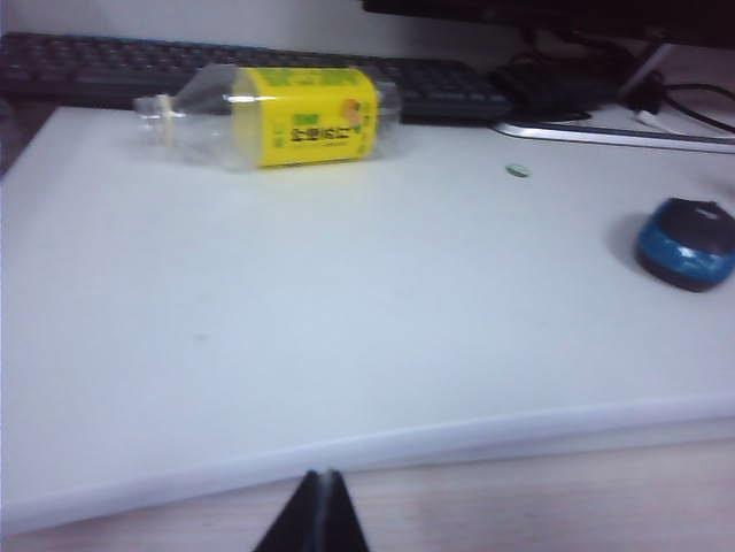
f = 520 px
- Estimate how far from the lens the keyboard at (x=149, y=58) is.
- about 44.5 centimetres
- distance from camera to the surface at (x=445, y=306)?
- about 27.0 centimetres
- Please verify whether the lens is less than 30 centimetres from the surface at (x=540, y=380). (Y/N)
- Y
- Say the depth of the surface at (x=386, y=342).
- about 24.3 centimetres
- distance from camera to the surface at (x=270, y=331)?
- about 23.9 centimetres
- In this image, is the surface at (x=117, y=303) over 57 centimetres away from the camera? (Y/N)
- N
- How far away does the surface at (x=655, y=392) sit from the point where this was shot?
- about 24.1 centimetres
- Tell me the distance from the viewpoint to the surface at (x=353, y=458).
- about 20.0 centimetres
